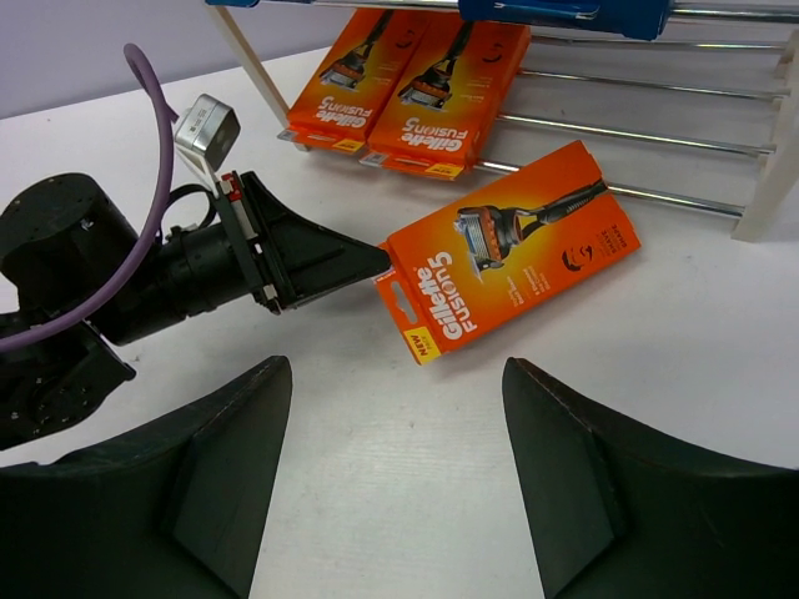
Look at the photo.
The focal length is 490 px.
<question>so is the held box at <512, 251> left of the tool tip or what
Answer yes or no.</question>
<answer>no</answer>
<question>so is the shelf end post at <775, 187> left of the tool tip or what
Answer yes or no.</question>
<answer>no</answer>
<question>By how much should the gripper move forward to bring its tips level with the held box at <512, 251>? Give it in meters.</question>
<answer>0.188 meters</answer>
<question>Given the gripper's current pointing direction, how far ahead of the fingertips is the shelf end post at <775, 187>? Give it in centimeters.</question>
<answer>18.6 centimeters</answer>
